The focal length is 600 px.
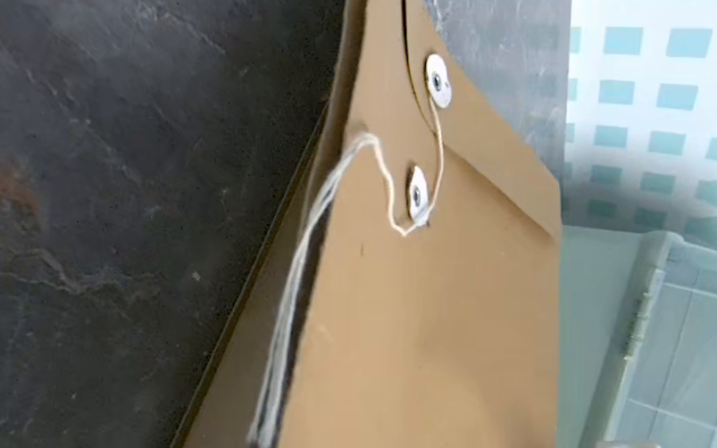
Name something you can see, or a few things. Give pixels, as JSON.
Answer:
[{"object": "loose white string", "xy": [297, 286]}]

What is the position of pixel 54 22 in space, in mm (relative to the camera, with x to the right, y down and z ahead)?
(-68, -43, 127)

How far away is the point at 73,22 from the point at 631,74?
0.617m

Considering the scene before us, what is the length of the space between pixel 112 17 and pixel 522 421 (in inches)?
8.27

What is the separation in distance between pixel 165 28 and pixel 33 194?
57 mm

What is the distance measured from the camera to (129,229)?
159 mm

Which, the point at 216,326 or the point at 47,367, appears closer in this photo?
the point at 47,367

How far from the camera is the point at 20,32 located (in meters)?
0.120

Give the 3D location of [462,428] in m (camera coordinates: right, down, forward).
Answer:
(0.035, 0.070, 0.226)

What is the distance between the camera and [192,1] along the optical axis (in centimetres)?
16.5

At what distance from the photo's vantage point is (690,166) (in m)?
0.719

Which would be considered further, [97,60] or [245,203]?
[245,203]

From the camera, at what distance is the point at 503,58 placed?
439mm

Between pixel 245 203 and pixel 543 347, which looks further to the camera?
pixel 543 347

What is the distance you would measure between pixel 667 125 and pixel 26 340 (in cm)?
68.0

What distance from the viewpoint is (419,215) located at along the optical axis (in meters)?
0.213

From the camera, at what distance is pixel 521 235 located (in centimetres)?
28.0

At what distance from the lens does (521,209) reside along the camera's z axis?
283 millimetres
